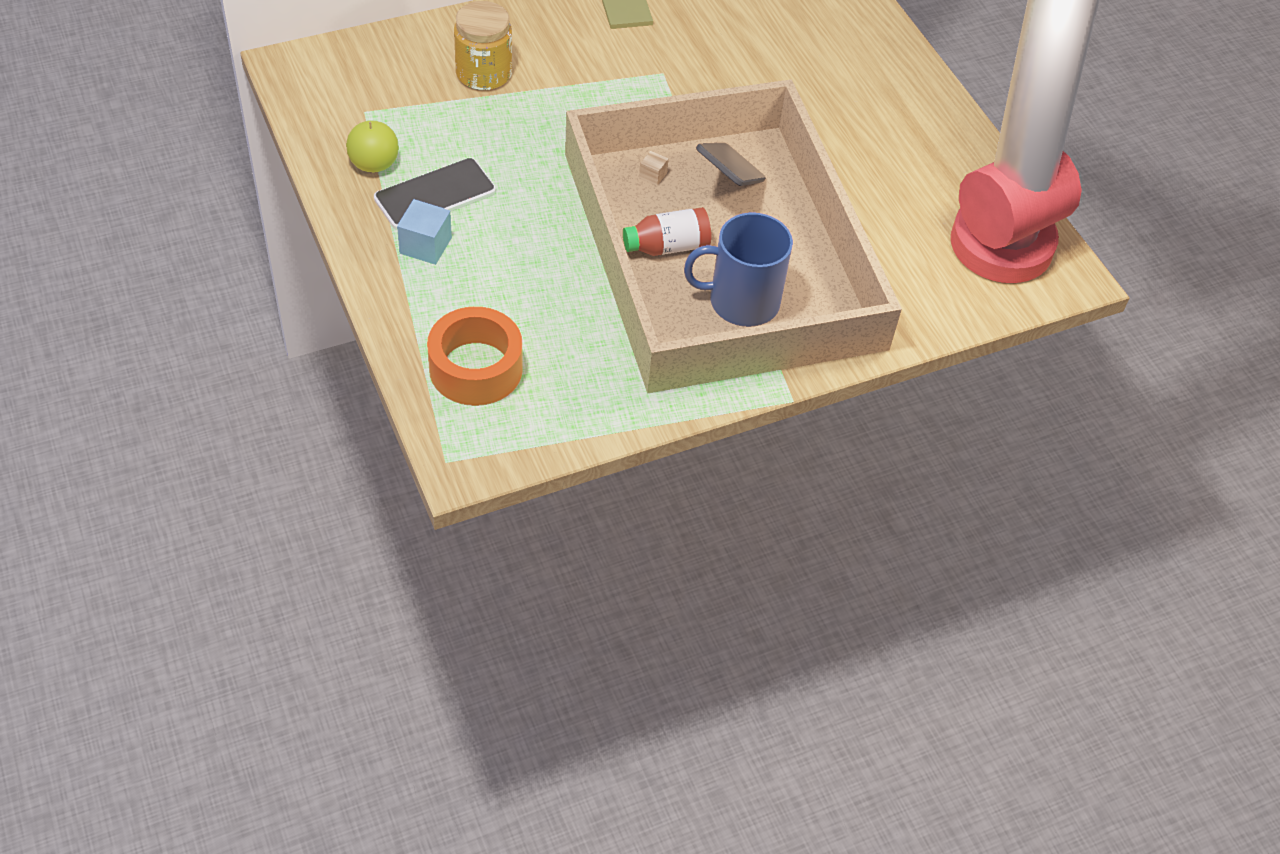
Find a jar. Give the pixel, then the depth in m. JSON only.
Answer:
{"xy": [483, 45], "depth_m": 2.045}

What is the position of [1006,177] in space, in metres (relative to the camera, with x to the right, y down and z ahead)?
(0.433, -0.295, 1.870)

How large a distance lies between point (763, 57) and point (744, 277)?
499 millimetres

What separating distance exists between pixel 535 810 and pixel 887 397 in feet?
3.084

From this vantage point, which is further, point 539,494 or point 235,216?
point 235,216

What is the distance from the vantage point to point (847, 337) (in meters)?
1.839

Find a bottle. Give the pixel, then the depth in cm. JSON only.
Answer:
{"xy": [669, 232], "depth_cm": 191.1}

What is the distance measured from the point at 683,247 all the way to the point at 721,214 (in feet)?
0.320

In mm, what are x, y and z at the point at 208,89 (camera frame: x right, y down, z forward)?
(-823, -644, 3019)

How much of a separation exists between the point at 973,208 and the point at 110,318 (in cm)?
150.2

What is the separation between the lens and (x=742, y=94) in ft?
6.659

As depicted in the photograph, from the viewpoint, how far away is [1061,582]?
2478 millimetres

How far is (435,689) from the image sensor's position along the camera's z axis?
230.1 cm

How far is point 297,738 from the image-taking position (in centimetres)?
224.2

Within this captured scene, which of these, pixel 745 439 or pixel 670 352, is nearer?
pixel 670 352

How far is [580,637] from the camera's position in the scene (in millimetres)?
2367

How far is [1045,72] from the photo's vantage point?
1.750 meters

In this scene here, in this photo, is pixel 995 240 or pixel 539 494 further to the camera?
pixel 995 240

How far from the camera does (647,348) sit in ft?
5.835
